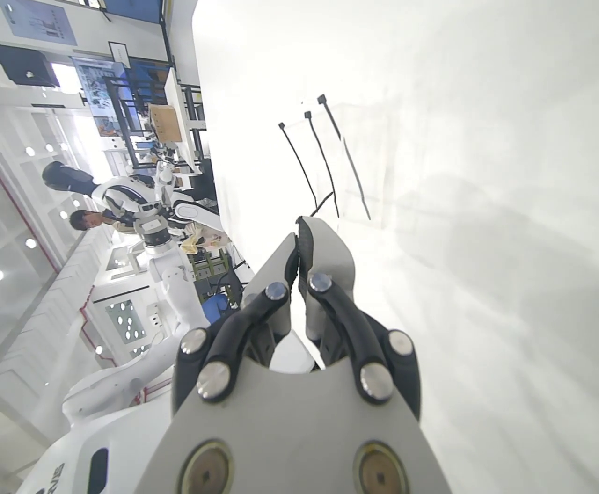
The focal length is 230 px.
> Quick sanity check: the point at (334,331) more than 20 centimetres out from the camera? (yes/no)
no
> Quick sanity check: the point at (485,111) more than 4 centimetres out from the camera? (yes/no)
yes
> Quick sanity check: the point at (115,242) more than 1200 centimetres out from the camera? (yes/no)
no
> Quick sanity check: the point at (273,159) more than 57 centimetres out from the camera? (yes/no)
no
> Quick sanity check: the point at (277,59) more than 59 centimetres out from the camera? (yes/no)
no
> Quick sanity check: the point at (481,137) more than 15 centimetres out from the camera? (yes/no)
no
